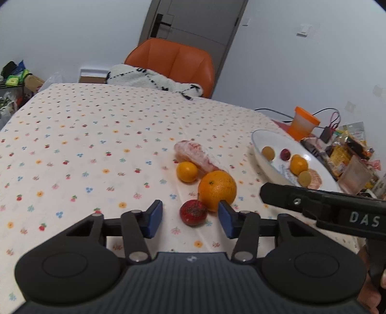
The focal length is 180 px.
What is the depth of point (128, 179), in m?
0.187
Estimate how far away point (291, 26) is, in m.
0.870
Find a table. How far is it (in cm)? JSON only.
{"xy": [73, 145], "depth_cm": 19.6}
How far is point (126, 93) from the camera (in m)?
0.389
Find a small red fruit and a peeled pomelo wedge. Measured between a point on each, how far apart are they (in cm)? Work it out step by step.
Small red fruit: at (193, 212), depth ~ 15.9 cm
Peeled pomelo wedge: at (197, 158), depth ~ 20.2 cm
Difference in the image plane ~ 5.0 cm
Depth difference = 20.2 - 15.9 = 4.3 cm
Straight-line distance = sqrt(difference in the image plane**2 + depth difference**2) = sqrt(5.0**2 + 4.3**2) = 6.6 cm
